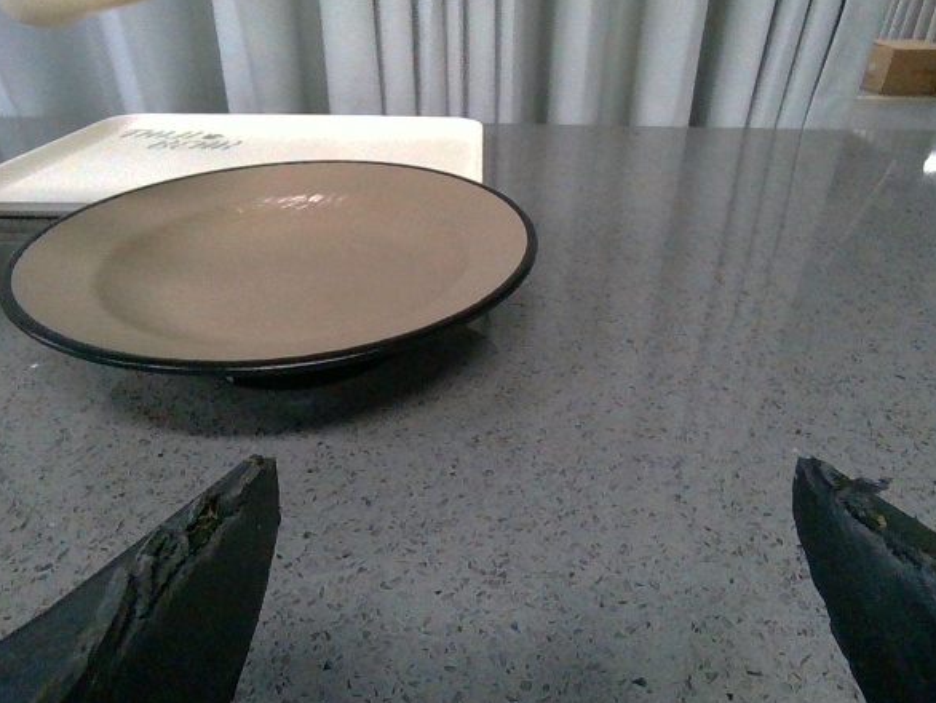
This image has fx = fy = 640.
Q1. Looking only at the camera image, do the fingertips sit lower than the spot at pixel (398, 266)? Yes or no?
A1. Yes.

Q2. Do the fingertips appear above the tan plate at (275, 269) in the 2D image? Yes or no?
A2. No.

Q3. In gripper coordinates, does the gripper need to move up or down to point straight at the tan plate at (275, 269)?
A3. Move down.

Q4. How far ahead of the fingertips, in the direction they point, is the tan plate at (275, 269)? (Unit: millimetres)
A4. 217 mm or so.

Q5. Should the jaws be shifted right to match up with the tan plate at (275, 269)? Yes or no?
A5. no

